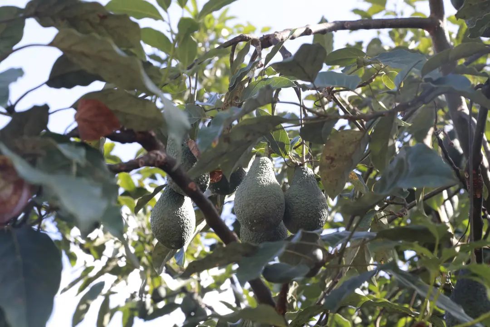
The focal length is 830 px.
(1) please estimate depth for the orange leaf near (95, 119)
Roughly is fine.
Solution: I'd say 38 inches.
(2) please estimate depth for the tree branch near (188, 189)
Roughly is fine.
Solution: I'd say 40 inches.
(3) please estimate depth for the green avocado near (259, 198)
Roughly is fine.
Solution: I'd say 50 inches.
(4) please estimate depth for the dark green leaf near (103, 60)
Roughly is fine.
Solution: I'd say 36 inches.
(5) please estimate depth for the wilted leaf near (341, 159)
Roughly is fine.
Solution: I'd say 47 inches.
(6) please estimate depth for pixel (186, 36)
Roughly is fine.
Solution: I'd say 46 inches.
